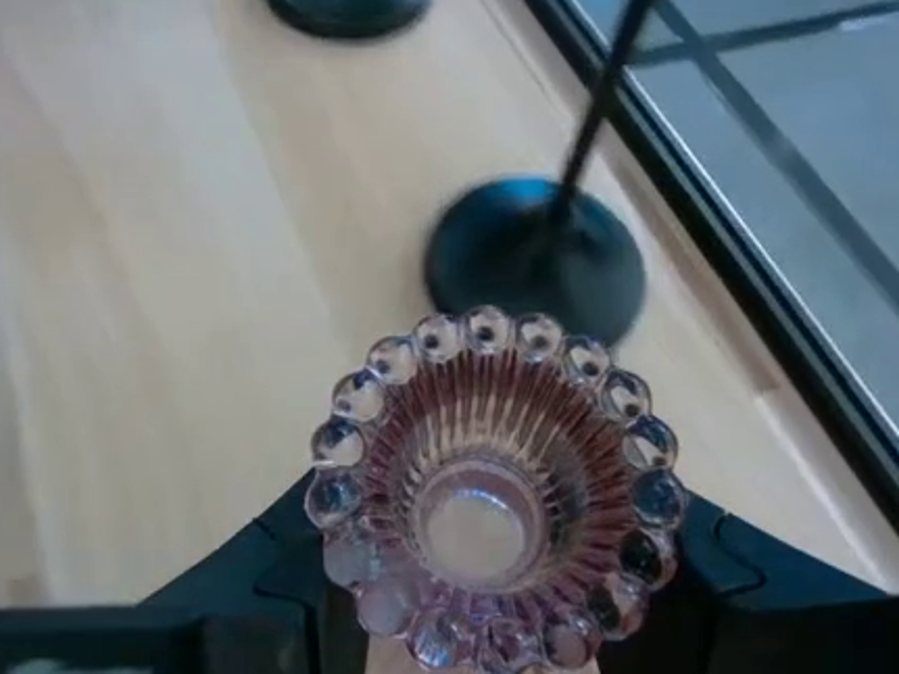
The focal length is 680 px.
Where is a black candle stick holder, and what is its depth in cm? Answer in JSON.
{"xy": [374, 19], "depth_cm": 25.8}
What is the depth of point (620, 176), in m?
0.438
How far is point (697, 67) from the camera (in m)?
1.811
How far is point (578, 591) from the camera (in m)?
0.069
